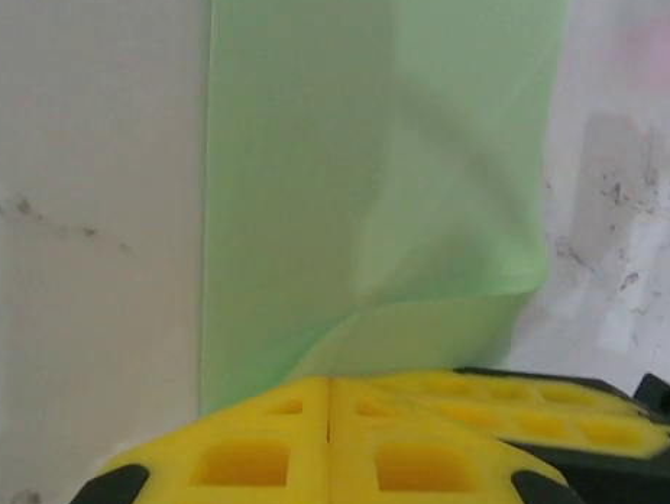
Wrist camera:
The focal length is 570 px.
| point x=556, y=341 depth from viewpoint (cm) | 18 |
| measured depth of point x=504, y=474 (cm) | 6 |
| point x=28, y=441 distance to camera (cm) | 8 |
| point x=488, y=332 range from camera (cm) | 15 |
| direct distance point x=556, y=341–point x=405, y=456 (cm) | 13 |
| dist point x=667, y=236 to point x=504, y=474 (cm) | 20 |
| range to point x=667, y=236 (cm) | 23 |
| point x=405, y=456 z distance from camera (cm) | 7 |
